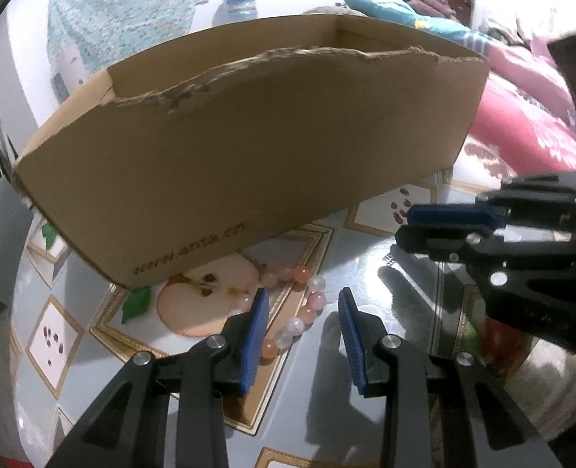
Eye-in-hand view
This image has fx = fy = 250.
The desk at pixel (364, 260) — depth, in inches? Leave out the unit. 5.8
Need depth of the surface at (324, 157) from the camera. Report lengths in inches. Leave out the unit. 4.9
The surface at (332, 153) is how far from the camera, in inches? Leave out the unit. 4.9
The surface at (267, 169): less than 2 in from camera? No
